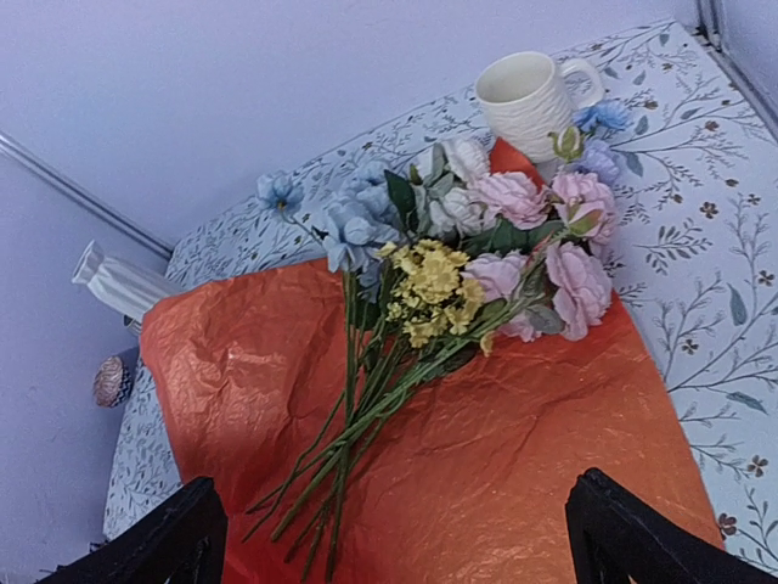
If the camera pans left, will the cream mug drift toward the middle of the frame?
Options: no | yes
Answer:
no
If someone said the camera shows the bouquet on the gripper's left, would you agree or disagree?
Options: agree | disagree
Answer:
disagree
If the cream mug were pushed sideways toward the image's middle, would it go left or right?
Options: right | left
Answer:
left
